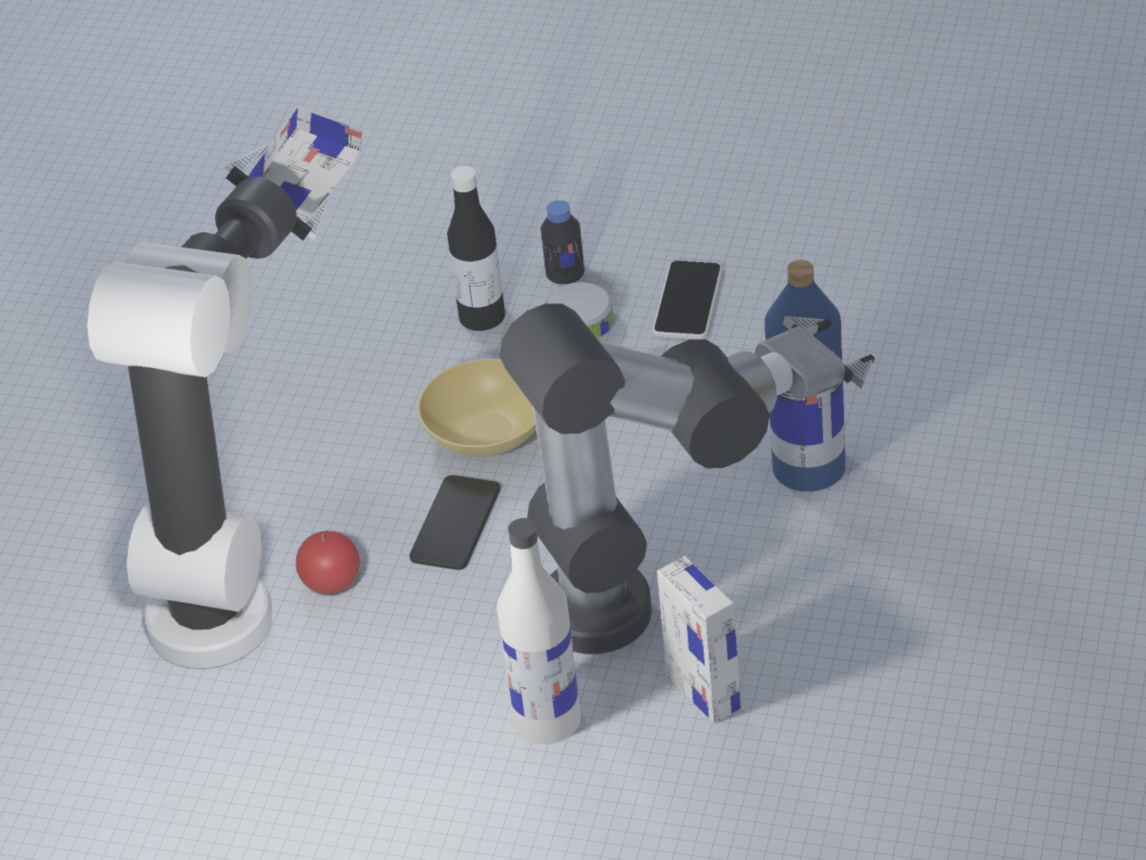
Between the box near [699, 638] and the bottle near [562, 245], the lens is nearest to the box.
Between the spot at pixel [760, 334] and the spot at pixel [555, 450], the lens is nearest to the spot at pixel [555, 450].
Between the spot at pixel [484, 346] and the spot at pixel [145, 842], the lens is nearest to the spot at pixel [145, 842].
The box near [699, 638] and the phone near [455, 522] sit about 0.45 metres from each other.
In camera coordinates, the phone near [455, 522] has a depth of 3.82 metres.
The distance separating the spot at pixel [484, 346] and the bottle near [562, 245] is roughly 0.17 metres.
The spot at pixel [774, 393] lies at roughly 3.50 metres from the camera.
